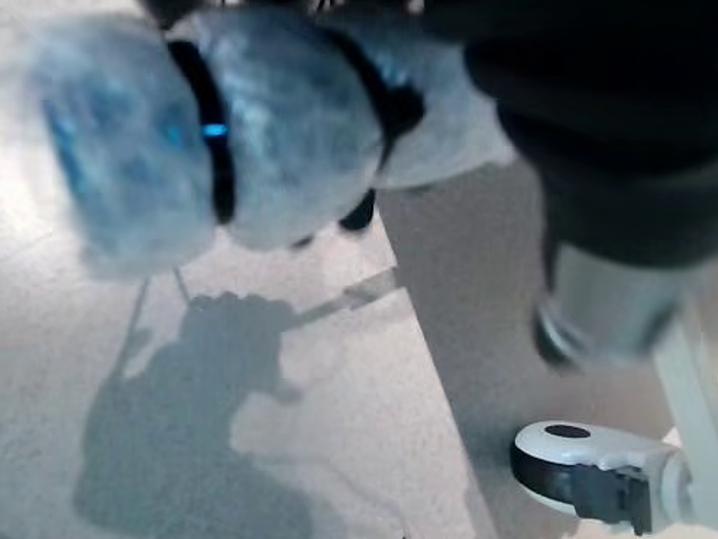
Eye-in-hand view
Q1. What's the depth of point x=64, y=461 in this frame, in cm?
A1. 31.5 centimeters or so.

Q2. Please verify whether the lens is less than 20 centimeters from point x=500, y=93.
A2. yes

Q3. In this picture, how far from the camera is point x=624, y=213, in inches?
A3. Roughly 4.3 inches from the viewpoint.

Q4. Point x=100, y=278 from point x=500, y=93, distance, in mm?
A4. 332 millimeters

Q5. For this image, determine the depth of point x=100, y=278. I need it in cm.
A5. Estimated at 34.1 centimeters.

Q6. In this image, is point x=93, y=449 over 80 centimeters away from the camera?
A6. no

